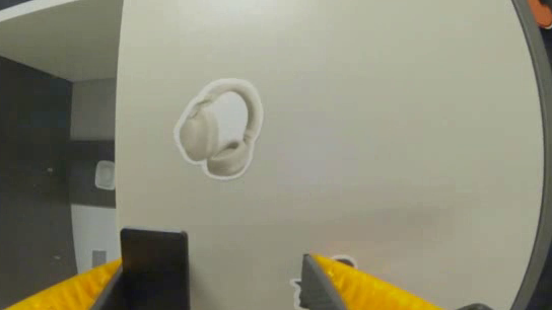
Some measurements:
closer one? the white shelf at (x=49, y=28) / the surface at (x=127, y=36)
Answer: The surface at (x=127, y=36).
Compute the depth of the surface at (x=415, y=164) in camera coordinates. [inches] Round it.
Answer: 6 in.
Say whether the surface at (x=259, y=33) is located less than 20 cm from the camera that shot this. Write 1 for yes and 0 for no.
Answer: 1
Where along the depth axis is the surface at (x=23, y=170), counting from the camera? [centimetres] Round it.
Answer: 34 cm.
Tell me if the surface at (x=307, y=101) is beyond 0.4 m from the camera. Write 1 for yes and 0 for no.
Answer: 0
